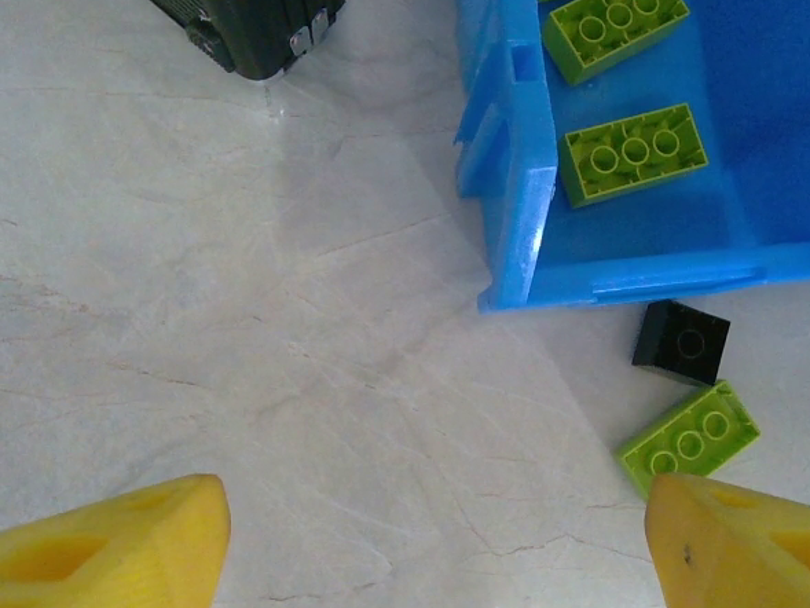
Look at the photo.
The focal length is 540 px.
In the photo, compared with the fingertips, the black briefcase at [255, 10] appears higher.
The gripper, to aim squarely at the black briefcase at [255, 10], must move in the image up.
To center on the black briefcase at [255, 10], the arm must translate left.
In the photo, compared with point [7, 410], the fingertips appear lower.
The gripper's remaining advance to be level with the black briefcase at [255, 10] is 15.8 centimetres.
